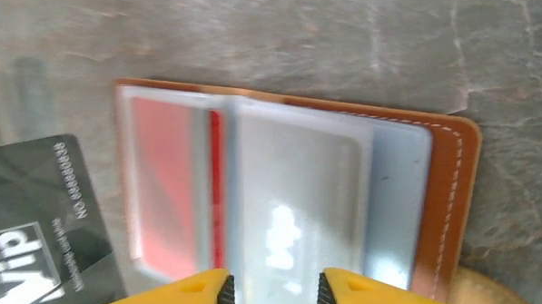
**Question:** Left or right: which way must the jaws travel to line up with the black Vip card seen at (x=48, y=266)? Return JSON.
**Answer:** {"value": "left"}

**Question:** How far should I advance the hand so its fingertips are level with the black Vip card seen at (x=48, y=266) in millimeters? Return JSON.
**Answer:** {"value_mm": 24}

